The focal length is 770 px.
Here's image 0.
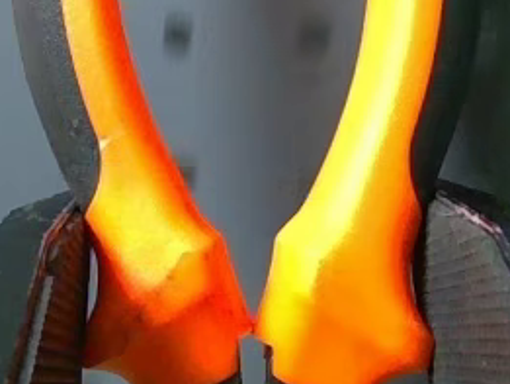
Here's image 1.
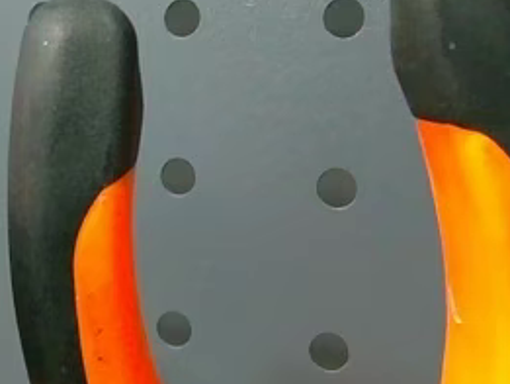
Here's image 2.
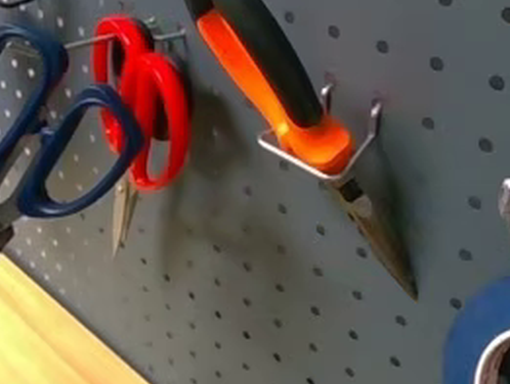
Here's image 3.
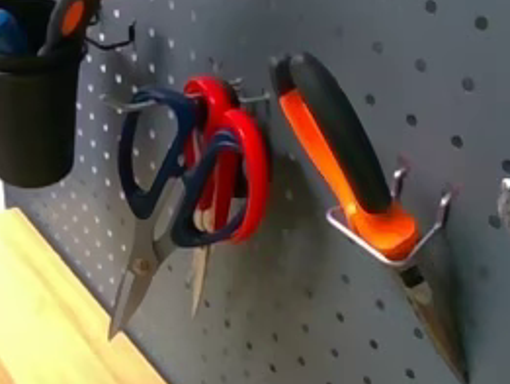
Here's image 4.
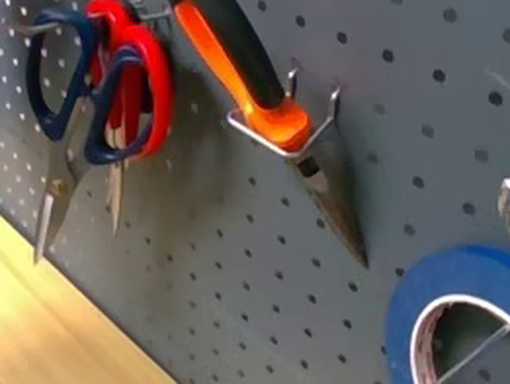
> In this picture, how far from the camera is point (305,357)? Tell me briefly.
The distance from the camera to point (305,357) is 44.4 centimeters.
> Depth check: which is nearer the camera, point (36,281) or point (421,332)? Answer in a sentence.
Comparing how far point (36,281) and point (421,332) are from the camera, the nearer is point (421,332).
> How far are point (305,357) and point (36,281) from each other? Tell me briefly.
Point (305,357) and point (36,281) sit about 30.0 centimeters from each other.
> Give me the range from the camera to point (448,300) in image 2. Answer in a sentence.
The estimated depth of point (448,300) in image 2 from the camera is 32.2 centimeters.
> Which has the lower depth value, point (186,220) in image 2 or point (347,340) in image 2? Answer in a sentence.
Out of point (186,220) in image 2 and point (347,340) in image 2, closest to the camera is point (347,340) in image 2.
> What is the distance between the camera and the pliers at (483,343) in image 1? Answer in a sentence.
Along the camera's viewing axis, the pliers at (483,343) in image 1 is 8.0 centimeters out.
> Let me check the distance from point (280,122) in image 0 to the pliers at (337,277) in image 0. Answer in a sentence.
A straight line from point (280,122) in image 0 to the pliers at (337,277) in image 0 would be 5.0 centimeters long.
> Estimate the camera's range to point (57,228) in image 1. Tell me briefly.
Point (57,228) in image 1 is at a depth of 7.4 centimeters.
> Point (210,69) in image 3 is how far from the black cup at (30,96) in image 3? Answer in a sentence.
Measured point to point, the black cup at (30,96) in image 3 and point (210,69) in image 3 are 10.8 centimeters apart.
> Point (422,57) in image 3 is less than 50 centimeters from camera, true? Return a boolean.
True
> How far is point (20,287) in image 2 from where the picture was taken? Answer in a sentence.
Relative to the camera, point (20,287) in image 2 sits at a depth of 68.1 centimeters.
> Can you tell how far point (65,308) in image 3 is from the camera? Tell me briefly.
The depth of point (65,308) in image 3 is 70.1 centimeters.
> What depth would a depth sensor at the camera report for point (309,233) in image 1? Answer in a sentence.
The range from the camera to point (309,233) in image 1 is 13.6 centimeters.
